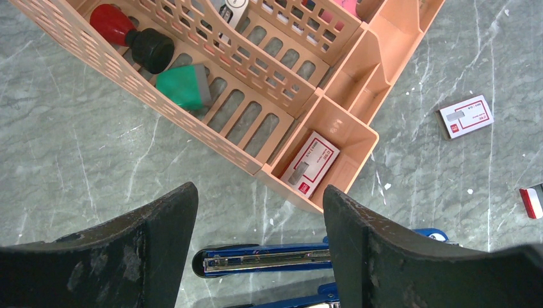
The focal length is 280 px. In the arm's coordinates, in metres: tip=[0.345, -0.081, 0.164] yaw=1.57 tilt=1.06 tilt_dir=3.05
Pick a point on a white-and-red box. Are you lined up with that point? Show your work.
White-and-red box: pixel (310, 165)
Where the gripper would land, going straight down: (243, 195)
Error right in the picture ~ 0.070 m
Error up in the picture ~ 0.033 m
Picture right, in the arm's axes = (cos(yaw), sin(yaw)) = (cos(1.57), sin(1.57)) = (0.001, 1.000)
Picture up, in the arm's axes = (-sin(yaw), cos(yaw)) = (-1.000, 0.001)
Move = error right * picture right + error up * picture up = 0.070 * (0.001, 1.000) + 0.033 * (-1.000, 0.001) = (-0.033, 0.070) m
Goal = tip + move = (0.345, -0.081) + (-0.033, 0.070) = (0.312, -0.011) m
Length of the move = sqrt((-0.033)**2 + 0.070**2) = 0.077 m
Lined up (within 0.02 m)? 0.077 >= 0.02, so no
